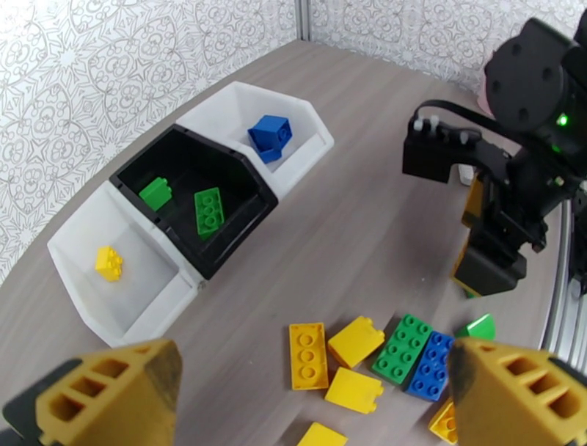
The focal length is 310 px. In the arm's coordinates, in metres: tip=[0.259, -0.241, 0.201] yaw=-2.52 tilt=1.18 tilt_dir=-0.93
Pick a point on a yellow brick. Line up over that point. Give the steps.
Yellow brick: at (307, 337)
Spot straight below the gripper: (318, 404)
Error right in the picture ≈ -0.010 m
Error up in the picture ≈ 0.066 m
Picture right, in the arm's axes = (cos(yaw), sin(yaw)) = (cos(-2.52), sin(-2.52)) = (-0.813, -0.582)
Picture up, in the arm's axes = (-sin(yaw), cos(yaw)) = (0.582, -0.813)
Move = error right × picture right + error up × picture up = -0.010 × (-0.813, -0.582) + 0.066 × (0.582, -0.813) = (0.047, -0.048) m
Target = tip + move = (0.259, -0.241) + (0.047, -0.048) = (0.306, -0.289) m
Distance to move = √(0.047² + (-0.048)²) = 0.067 m
Lined up before the move (within 0.02 m)? 0.067 ≥ 0.02, so no
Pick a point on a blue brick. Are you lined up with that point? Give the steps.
Blue brick: at (431, 375)
Spot straight below the gripper: (318, 404)
Error right in the picture ≈ 0.101 m
Error up in the picture ≈ 0.015 m
Picture right, in the arm's axes = (cos(yaw), sin(yaw)) = (cos(-2.52), sin(-2.52)) = (-0.813, -0.582)
Picture up, in the arm's axes = (-sin(yaw), cos(yaw)) = (0.582, -0.813)
Move = error right × picture right + error up × picture up = 0.101 × (-0.813, -0.582) + 0.015 × (0.582, -0.813) = (-0.073, -0.071) m
Target = tip + move = (0.259, -0.241) + (-0.073, -0.071) = (0.186, -0.312) m
Distance to move = √((-0.073)² + (-0.071)²) = 0.102 m
Lined up (within 0.02 m)? 0.102 ≥ 0.02, so no
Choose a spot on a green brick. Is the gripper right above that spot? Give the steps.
Green brick: at (394, 363)
Spot straight below the gripper: (318, 404)
Error right in the picture ≈ 0.067 m
Error up in the picture ≈ 0.032 m
Picture right, in the arm's axes = (cos(yaw), sin(yaw)) = (cos(-2.52), sin(-2.52)) = (-0.813, -0.582)
Picture up, in the arm's axes = (-sin(yaw), cos(yaw)) = (0.582, -0.813)
Move = error right × picture right + error up × picture up = 0.067 × (-0.813, -0.582) + 0.032 × (0.582, -0.813) = (-0.036, -0.065) m
Target = tip + move = (0.259, -0.241) + (-0.036, -0.065) = (0.223, -0.306) m
Distance to move = √((-0.036)² + (-0.065)²) = 0.074 m
Lined up (within 0.02 m)? 0.074 ≥ 0.02, so no
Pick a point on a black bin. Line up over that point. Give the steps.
Black bin: at (194, 164)
Spot straight below the gripper: (318, 404)
Error right in the picture ≈ -0.162 m
Error up in the picture ≈ 0.289 m
Picture right, in the arm's axes = (cos(yaw), sin(yaw)) = (cos(-2.52), sin(-2.52)) = (-0.813, -0.582)
Picture up, in the arm's axes = (-sin(yaw), cos(yaw)) = (0.582, -0.813)
Move = error right × picture right + error up × picture up = -0.162 × (-0.813, -0.582) + 0.289 × (0.582, -0.813) = (0.300, -0.141) m
Target = tip + move = (0.259, -0.241) + (0.300, -0.141) = (0.559, -0.382) m
Distance to move = √(0.300² + (-0.141)²) = 0.331 m
Lined up before the move (within 0.02 m)? 0.331 ≥ 0.02, so no
